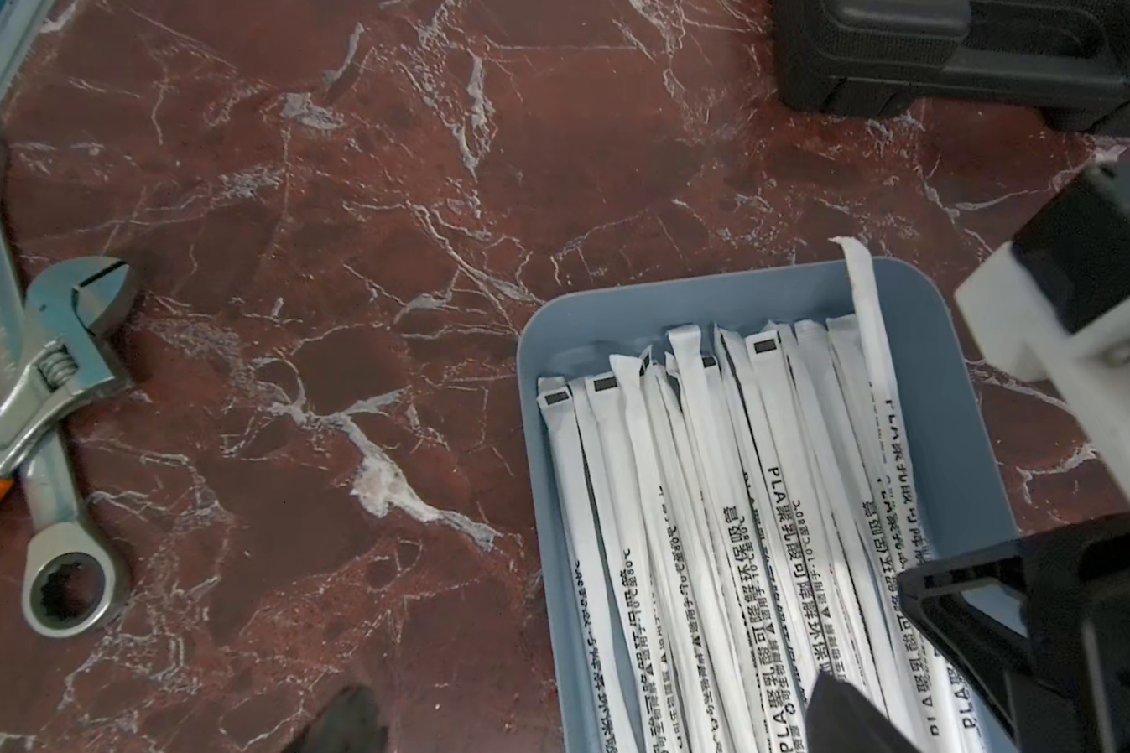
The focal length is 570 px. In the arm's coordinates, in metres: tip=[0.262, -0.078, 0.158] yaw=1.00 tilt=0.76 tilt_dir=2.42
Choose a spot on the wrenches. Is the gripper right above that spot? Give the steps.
Wrenches: at (44, 374)
Going straight down, the gripper lands at: (552, 630)
Offset right in the picture ≈ -0.205 m
Offset up in the picture ≈ 0.092 m
Picture right, in the arm's axes = (cos(yaw), sin(yaw)) = (cos(1.00), sin(1.00)) = (0.540, 0.841)
Picture up, in the arm's axes = (-sin(yaw), cos(yaw)) = (-0.841, 0.540)
Move = offset right × picture right + offset up × picture up = -0.205 × (0.540, 0.841) + 0.092 × (-0.841, 0.540) = (-0.188, -0.123) m
Goal = tip + move = (0.262, -0.078) + (-0.188, -0.123) = (0.074, -0.201) m
Distance to move = √((-0.188)² + (-0.123)²) = 0.225 m
Lined up (within 0.02 m)? 0.225 ≥ 0.02, so no
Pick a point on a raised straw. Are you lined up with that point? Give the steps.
Raised straw: at (863, 298)
Going straight down, the gripper lands at: (552, 630)
Offset right in the picture ≈ 0.136 m
Offset up in the picture ≈ 0.127 m
Picture right, in the arm's axes = (cos(yaw), sin(yaw)) = (cos(1.00), sin(1.00)) = (0.540, 0.841)
Picture up, in the arm's axes = (-sin(yaw), cos(yaw)) = (-0.841, 0.540)
Move = offset right × picture right + offset up × picture up = 0.136 × (0.540, 0.841) + 0.127 × (-0.841, 0.540) = (-0.033, 0.183) m
Goal = tip + move = (0.262, -0.078) + (-0.033, 0.183) = (0.229, 0.105) m
Distance to move = √((-0.033)² + 0.183²) = 0.186 m
Lined up (within 0.02 m)? 0.186 ≥ 0.02, so no
